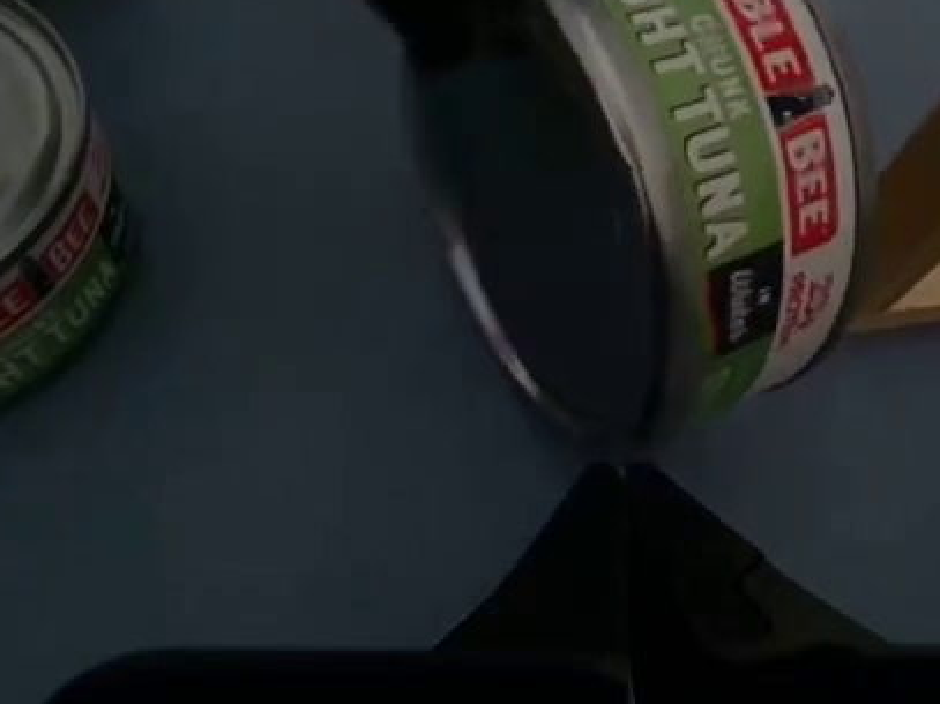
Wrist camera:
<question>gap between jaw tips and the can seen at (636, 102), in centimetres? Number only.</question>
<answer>6</answer>
